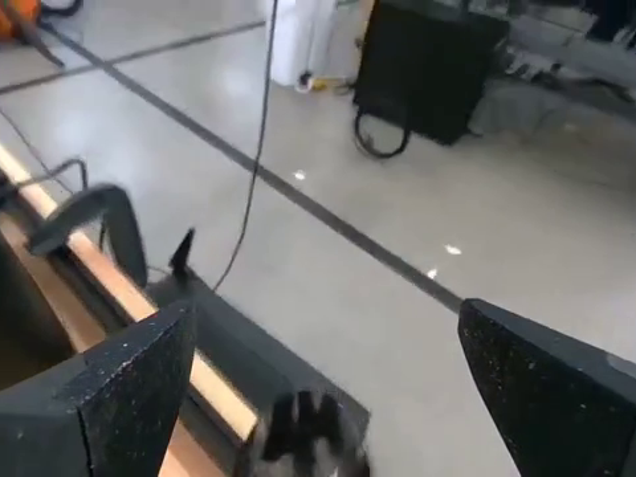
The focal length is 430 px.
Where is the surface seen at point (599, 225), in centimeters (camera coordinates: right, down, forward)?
(119.4, -5.3, 188.8)

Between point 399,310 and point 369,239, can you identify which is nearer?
point 399,310

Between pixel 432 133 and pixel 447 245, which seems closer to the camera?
pixel 447 245

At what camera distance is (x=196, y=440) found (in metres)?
0.295

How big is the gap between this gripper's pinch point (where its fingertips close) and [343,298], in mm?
1311

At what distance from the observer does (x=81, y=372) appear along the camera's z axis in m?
0.064

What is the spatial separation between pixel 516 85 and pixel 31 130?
235.5cm

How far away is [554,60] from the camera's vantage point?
2011 millimetres

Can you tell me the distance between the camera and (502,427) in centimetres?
9.1

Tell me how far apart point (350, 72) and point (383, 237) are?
50.40 inches

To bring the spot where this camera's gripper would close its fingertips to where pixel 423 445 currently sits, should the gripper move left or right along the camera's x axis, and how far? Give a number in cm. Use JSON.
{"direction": "right", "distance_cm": 26.7}

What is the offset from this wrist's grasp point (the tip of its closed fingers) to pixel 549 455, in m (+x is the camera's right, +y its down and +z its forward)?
(0.038, 0.020, -0.031)

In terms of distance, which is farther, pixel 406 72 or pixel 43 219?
pixel 406 72

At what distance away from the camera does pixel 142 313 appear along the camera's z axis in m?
0.339

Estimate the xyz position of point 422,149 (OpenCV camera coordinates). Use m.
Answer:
(0.502, -0.435, 2.121)

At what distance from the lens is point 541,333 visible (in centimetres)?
8.5

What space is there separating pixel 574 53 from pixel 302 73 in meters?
1.280

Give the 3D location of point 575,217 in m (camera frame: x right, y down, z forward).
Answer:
(1.107, -0.088, 1.909)

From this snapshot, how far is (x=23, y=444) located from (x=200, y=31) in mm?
3196

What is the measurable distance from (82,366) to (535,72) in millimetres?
2649

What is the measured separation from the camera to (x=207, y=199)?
5.418 feet

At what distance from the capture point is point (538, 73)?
227.8 cm

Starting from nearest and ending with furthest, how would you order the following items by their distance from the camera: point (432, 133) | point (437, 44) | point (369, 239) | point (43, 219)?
point (43, 219) → point (369, 239) → point (437, 44) → point (432, 133)

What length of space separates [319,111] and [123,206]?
6.426 feet

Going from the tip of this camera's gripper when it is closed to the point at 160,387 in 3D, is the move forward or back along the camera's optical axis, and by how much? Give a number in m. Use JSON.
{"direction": "back", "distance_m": 0.028}

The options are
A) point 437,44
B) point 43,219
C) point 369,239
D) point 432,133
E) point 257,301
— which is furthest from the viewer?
point 432,133

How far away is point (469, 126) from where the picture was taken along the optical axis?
228.1cm
